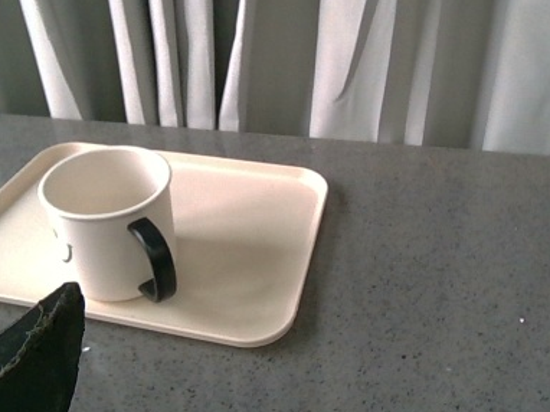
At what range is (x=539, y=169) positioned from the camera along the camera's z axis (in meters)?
0.596

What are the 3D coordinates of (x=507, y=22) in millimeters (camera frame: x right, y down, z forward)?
(224, -177, 541)

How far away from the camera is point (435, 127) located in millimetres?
627

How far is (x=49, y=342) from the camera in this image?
0.280ft

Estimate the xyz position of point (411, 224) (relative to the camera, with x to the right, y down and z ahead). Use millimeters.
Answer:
(123, 16, 520)

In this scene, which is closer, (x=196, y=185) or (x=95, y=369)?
(x=95, y=369)

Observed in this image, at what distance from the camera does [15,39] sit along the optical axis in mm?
679

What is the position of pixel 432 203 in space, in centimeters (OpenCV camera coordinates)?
(15.0, -0.2, 54.8)

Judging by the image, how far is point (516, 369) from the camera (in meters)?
0.388

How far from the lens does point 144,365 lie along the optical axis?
0.394 m

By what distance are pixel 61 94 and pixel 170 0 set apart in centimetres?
19.7

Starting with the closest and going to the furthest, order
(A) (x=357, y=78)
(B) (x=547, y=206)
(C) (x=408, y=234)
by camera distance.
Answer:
(C) (x=408, y=234) → (B) (x=547, y=206) → (A) (x=357, y=78)

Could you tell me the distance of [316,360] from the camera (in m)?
0.396

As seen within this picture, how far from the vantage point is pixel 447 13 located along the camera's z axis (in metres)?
0.544

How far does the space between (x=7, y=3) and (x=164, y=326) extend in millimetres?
463

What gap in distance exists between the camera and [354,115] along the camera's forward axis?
62.0 centimetres

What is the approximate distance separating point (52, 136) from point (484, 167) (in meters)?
0.486

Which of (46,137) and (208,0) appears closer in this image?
(208,0)

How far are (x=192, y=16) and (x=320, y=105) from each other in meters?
0.166

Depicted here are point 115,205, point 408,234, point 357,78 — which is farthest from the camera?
point 357,78

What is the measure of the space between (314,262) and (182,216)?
134 mm

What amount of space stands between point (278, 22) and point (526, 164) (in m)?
0.302

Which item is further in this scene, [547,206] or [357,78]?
[357,78]
